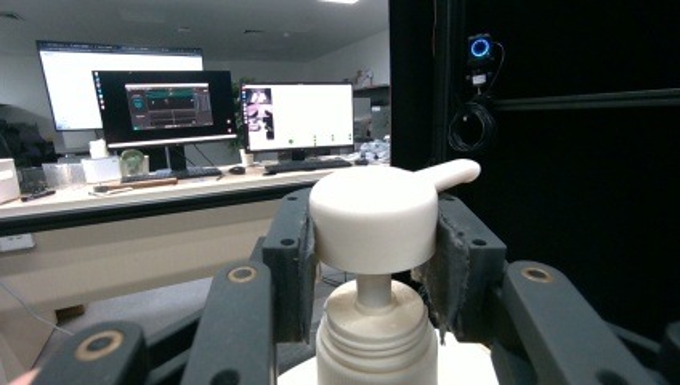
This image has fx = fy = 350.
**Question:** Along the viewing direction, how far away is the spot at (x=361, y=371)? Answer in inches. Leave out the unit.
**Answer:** 3.2

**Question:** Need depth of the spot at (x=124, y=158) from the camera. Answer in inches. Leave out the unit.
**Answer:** 63.5

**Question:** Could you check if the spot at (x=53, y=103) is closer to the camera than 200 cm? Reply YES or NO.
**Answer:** NO

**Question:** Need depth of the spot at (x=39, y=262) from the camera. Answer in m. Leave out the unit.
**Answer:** 1.254

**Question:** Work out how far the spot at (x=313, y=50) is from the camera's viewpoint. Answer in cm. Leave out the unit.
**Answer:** 585.4

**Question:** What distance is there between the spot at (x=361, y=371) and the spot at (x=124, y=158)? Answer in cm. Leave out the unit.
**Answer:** 184.6

